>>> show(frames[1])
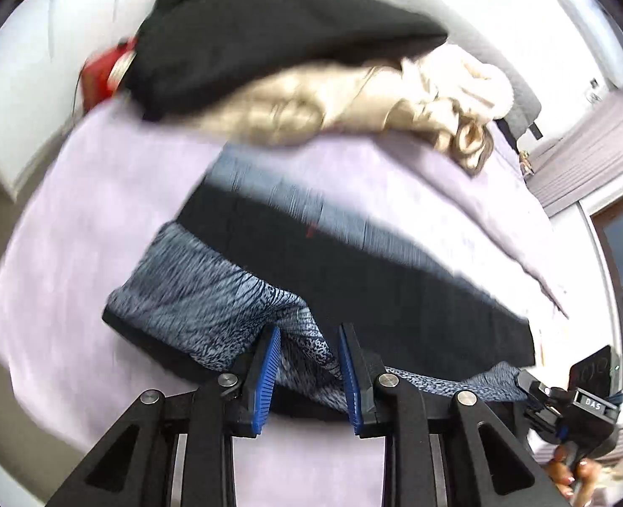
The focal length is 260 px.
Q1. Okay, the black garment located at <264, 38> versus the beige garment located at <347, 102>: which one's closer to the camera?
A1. the black garment

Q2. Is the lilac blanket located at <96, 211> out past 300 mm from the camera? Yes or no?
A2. no

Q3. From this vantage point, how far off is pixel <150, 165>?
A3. approximately 226 mm

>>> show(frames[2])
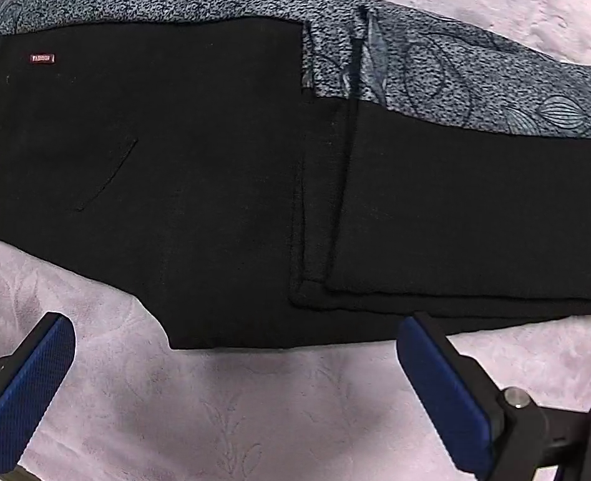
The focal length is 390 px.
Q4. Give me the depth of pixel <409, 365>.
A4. approximately 113 mm

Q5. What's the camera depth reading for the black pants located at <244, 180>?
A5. approximately 193 mm

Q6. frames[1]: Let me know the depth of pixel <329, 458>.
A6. approximately 193 mm

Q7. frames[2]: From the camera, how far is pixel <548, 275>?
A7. approximately 174 mm

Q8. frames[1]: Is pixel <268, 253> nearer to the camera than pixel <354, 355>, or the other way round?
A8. pixel <354, 355>

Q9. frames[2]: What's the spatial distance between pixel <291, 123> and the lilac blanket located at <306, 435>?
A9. approximately 171 mm

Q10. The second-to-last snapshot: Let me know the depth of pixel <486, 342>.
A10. approximately 352 mm

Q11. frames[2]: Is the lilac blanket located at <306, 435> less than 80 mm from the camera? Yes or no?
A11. no

